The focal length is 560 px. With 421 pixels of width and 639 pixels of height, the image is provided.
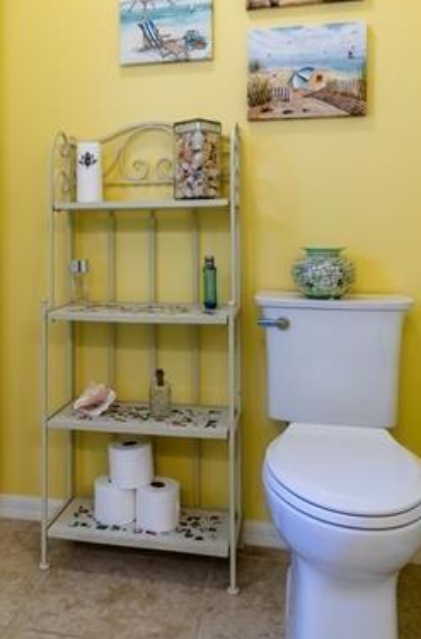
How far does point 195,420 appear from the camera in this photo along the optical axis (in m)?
1.70

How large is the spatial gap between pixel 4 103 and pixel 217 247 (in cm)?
89

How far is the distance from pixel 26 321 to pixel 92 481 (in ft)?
1.91

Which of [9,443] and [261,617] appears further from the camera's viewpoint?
[9,443]

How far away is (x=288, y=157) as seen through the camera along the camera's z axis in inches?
66.7

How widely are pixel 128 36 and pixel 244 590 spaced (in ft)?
5.51

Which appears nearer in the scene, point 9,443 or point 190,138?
point 190,138

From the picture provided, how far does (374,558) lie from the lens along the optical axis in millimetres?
1195

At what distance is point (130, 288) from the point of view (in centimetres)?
183

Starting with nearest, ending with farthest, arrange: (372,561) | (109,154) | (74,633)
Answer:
(372,561) < (74,633) < (109,154)

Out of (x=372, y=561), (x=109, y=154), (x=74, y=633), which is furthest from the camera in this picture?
(x=109, y=154)

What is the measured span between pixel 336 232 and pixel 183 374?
66 centimetres

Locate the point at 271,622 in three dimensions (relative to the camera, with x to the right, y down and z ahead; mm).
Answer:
(142, 743, 1574)

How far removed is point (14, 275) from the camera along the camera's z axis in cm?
188

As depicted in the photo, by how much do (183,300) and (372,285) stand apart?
0.58 m

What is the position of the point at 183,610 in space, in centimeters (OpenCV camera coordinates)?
(-8, 74, 160)

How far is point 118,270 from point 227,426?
0.60m

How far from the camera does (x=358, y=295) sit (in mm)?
1717

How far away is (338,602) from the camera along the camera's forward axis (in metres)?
1.30

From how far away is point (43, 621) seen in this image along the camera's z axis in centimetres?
153

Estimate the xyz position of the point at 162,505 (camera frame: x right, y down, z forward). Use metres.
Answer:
(-0.15, 0.52, 1.73)

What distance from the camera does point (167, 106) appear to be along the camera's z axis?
1.71m

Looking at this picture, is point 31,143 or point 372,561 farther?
point 31,143
